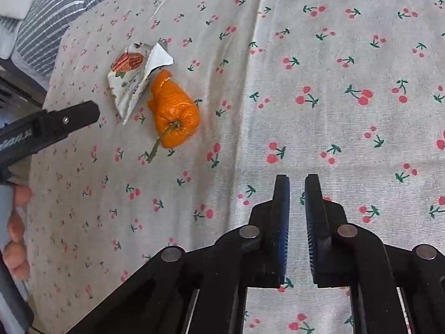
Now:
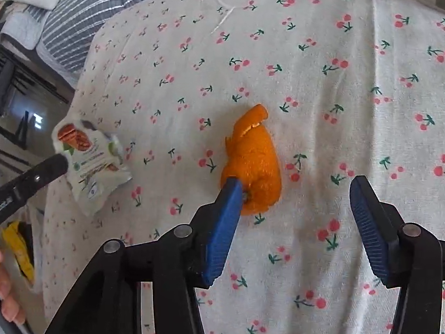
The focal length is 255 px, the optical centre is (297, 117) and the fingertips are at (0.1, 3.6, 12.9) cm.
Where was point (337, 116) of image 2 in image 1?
[223, 67]
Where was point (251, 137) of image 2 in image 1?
[164, 90]
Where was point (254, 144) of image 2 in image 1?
[166, 94]
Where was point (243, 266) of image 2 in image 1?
[160, 191]
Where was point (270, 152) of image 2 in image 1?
[176, 99]
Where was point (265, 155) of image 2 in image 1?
[173, 102]
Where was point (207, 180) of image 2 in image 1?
[139, 130]
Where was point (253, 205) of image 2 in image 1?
[167, 142]
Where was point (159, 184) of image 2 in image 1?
[108, 141]
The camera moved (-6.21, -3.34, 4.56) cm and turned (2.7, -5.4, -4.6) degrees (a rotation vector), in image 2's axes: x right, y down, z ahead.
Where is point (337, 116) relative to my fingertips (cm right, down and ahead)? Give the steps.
Match in image 1: (223, 67)
Lens distortion: small
Without the rotation = (223, 67) rotated by (-2.7, 5.4, 4.6) degrees = (253, 76)
Disparity in x = 253 - 337 = -84 px
Pixels from centre = 253 - 297 = -44 px
Depth = (focal length · move right - pixels from centre · move ahead) / disparity = (255 · (-6.21) - (-44) · 4.56) / (-84) = (-1583.55 - (-200.64)) / (-84) = -1382.91 / (-84) = 16.5 cm
Right of the camera = (x - centre x) · depth / focal length = (337 - 297) · 16.5 / 255 = 2.6 cm
Down from the camera = (y - centre y) · depth / focal length = (116 - 117) · 16.5 / 255 = -0.1 cm
Offset = (right, down, depth) - fingertips = (2.6, -0.1, 16.5) - (0.1, 3.6, 12.9) = (2.5, -3.7, 3.6) cm
Between the fingers? no
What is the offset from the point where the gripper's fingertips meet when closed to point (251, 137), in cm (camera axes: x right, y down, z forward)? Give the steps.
Match in image 1: (164, 90)
Lens distortion: too large to triangulate
Estimated depth ≈ 15.1 cm
Right of the camera = (x - centre x) · depth / focal length = (251 - 297) · 15.1 / 255 = -2.7 cm
Down from the camera = (y - centre y) · depth / focal length = (137 - 117) · 15.1 / 255 = 1.2 cm
Offset = (right, down, depth) - fingertips = (-2.7, 1.2, 15.1) - (0.1, 3.6, 12.9) = (-2.8, -2.4, 2.2) cm
Between the fingers? no
